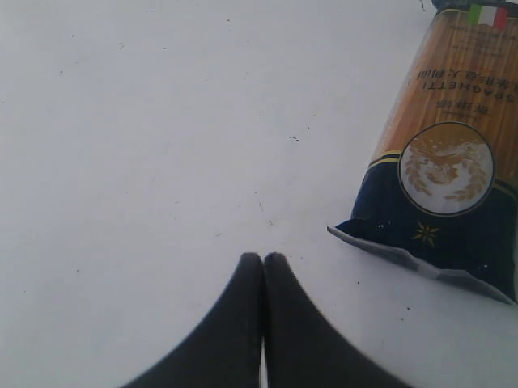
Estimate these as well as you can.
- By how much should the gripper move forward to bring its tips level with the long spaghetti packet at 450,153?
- 138 mm
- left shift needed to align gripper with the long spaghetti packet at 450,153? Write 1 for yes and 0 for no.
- 0
